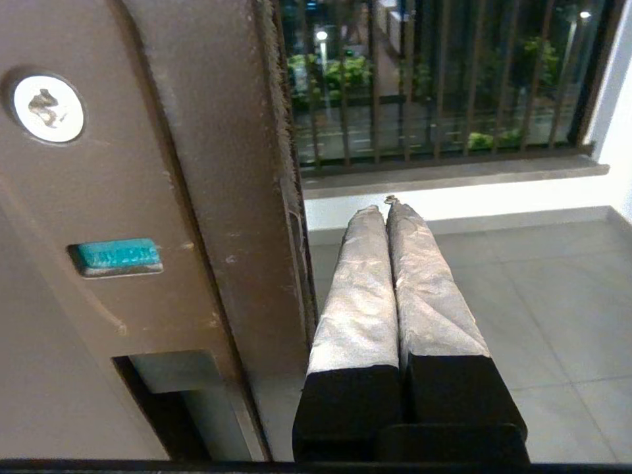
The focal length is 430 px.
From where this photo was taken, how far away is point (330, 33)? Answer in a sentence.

The depth is 169 centimetres.

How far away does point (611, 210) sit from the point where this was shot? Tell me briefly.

189 centimetres, roughly.

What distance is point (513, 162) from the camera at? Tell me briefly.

Around 195 centimetres.

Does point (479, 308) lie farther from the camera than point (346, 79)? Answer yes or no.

No.

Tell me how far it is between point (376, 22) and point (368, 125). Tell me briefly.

Close to 42 centimetres.

